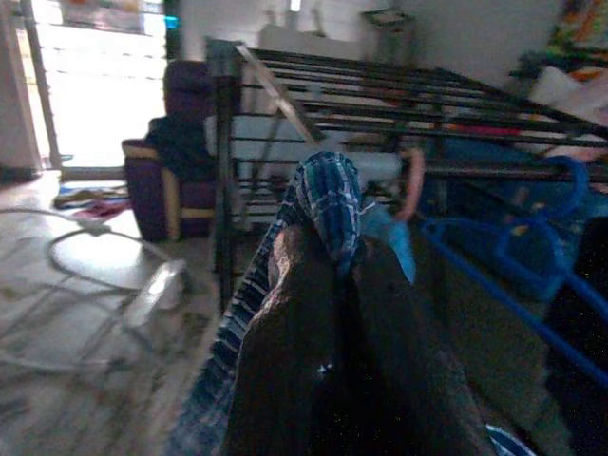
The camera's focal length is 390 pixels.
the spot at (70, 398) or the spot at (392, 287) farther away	The spot at (70, 398).
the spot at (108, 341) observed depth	45.2 inches.
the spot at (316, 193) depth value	3.4 inches.
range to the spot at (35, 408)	37.3 inches.
